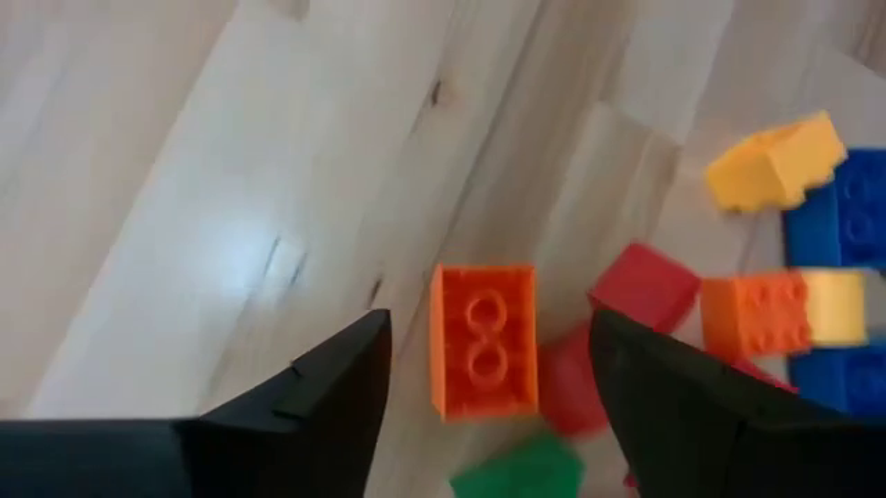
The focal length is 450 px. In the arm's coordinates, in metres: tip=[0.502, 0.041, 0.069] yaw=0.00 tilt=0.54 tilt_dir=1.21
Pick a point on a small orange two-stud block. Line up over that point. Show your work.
Small orange two-stud block: at (483, 339)
Going straight down, the gripper lands at: (459, 329)
Error right in the picture ≈ 0.008 m
Error up in the picture ≈ -0.004 m
Picture right, in the arm's axes = (cos(yaw), sin(yaw)) = (cos(0.00), sin(0.00)) = (1.000, 0.000)
Picture up, in the arm's axes = (-sin(yaw), cos(yaw)) = (0.000, 1.000)
Move = error right * picture right + error up * picture up = 0.008 * (1.000, 0.000) + (-0.004) * (0.000, 1.000) = (0.008, -0.004) m
New position = tip + move = (0.502, 0.041) + (0.008, -0.004) = (0.510, 0.037) m
Length of the move = sqrt(0.008^2 + (-0.004)^2) = 0.009 m
Lined up before moving (within 0.02 m)? 0.009 < 0.02, so yes
